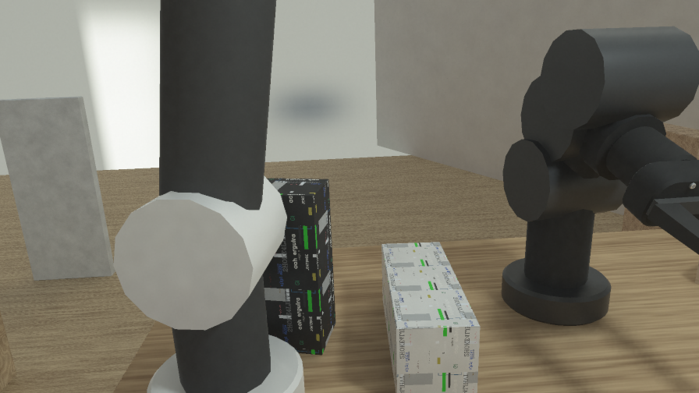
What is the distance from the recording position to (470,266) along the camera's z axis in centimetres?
70.7

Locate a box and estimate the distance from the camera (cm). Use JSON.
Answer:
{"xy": [428, 321], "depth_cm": 42.6}

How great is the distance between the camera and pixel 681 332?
52.8cm

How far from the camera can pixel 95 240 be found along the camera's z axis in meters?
2.438

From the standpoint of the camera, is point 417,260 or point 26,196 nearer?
point 417,260

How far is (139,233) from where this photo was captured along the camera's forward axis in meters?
0.343

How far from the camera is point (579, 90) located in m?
0.447

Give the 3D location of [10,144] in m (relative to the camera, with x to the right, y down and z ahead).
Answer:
(-1.572, -0.241, 2.283)

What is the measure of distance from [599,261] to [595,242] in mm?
75

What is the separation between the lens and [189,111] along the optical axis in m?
0.332

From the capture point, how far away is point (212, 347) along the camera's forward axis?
1.259 feet

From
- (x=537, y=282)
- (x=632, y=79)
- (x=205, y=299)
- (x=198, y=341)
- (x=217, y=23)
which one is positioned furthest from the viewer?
(x=537, y=282)

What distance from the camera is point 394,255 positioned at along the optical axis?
566 millimetres

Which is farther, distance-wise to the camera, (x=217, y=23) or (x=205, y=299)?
(x=205, y=299)

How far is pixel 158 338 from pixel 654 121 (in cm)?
55.3

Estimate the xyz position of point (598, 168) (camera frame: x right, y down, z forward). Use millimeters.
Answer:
(239, -27, 472)

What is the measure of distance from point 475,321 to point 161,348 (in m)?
0.336

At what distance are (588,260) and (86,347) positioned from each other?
1.908m
